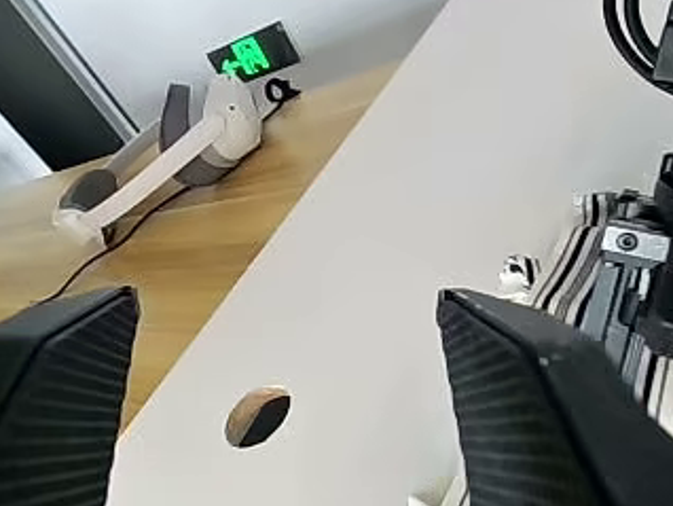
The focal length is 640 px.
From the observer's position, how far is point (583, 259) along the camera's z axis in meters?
0.349

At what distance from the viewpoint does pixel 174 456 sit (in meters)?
0.396

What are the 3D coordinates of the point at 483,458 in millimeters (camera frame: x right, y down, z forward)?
(19, 27, 85)

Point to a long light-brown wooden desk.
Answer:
[7,272]

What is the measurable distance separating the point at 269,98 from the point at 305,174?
0.899 feet

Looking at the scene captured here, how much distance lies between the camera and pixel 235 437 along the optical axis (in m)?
0.383

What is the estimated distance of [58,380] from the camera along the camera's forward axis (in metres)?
0.073

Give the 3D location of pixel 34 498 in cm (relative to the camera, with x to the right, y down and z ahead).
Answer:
(-3.2, 2.6, 6.6)

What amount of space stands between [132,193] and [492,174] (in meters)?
0.422

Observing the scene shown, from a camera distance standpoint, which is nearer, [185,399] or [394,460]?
[394,460]

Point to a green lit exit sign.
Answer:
(248,58)

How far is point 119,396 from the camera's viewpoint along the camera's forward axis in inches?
3.62

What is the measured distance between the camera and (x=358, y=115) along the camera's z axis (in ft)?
2.234

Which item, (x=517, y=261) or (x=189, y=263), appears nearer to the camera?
(x=517, y=261)

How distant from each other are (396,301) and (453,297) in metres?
0.304

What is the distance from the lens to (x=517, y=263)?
1.234 ft

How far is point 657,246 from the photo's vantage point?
21.9 cm

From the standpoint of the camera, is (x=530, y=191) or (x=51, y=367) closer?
(x=51, y=367)

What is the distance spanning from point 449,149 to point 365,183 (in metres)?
0.076
